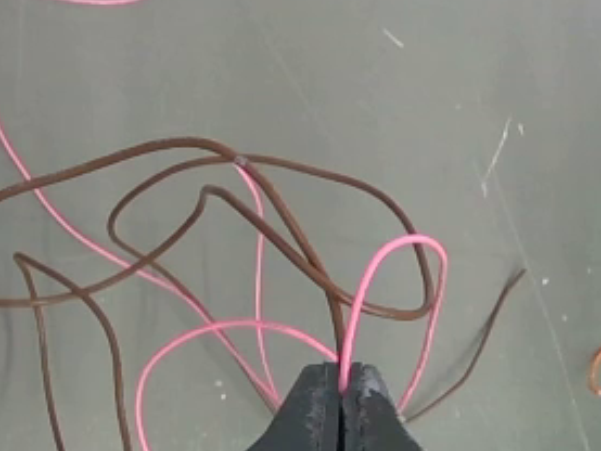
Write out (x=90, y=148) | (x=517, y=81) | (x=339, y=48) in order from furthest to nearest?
1. (x=517, y=81)
2. (x=339, y=48)
3. (x=90, y=148)

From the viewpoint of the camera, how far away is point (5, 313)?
0.909ft

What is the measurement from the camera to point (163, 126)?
31.3 cm

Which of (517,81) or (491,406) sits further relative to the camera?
(517,81)

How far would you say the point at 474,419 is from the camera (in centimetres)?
36.1

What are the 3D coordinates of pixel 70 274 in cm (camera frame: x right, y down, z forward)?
(-7.7, 1.7, 28.9)

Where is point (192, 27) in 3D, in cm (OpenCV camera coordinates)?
(-4.0, -7.4, 32.4)

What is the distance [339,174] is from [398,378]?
8.7 cm

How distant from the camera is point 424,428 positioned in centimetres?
34.9

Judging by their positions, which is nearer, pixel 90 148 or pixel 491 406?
pixel 90 148

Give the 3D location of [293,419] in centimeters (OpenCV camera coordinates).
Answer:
(-0.1, 2.6, 11.3)

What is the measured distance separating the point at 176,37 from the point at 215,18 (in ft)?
0.061

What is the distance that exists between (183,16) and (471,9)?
0.143 metres

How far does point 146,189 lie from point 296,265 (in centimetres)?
6.3

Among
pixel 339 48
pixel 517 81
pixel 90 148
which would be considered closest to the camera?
pixel 90 148

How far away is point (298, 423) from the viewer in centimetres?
11.1

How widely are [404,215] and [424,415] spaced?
84 mm

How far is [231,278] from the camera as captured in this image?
1.038 ft

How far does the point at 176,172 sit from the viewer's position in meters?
0.312

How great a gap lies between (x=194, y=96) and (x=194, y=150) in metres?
0.021

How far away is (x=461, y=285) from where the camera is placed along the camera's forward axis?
1.206 feet

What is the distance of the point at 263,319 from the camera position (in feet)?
1.051

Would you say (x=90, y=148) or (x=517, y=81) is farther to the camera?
(x=517, y=81)
